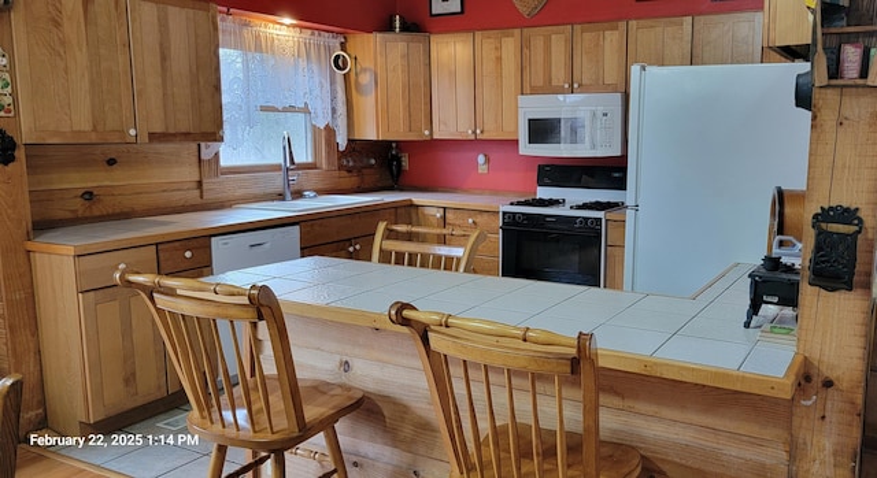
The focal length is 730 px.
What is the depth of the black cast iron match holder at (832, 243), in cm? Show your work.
Edges: (838, 204), (833, 291)
Actual span ~ 16.5 cm
Span in the image = sqrt((838 - 833)**2 + (291 - 204)**2) = 87 px
Distance = focal length * actual span / span in the image = 730 * 16.5 / 87 = 138.4 cm
